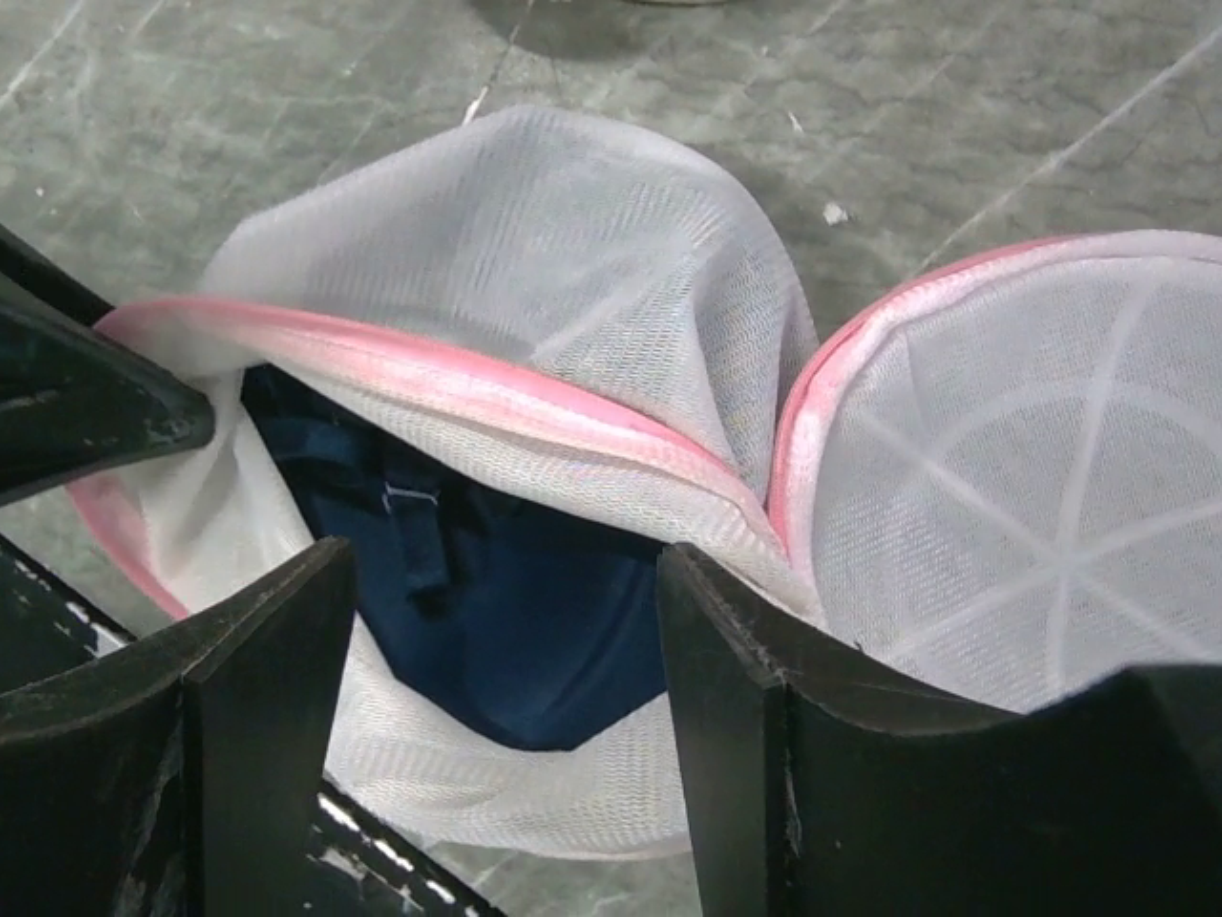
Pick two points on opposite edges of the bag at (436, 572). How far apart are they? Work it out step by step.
Actual span ~ 17.0 cm
Edges: (395, 824), (514, 110)
Apparent span = sqrt((514 - 395)**2 + (824 - 110)**2) = 724 px
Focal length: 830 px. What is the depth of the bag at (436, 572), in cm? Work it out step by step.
Distance = focal length * actual span / apparent span = 830 * 17.0 / 724 = 19.5 cm
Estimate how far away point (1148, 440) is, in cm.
20.7
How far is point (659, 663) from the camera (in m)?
0.18
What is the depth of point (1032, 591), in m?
0.21
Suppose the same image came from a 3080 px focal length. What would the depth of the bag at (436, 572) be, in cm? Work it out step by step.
Distance = focal length * actual span / apparent span = 3080 * 17.0 / 724 = 72.3 cm
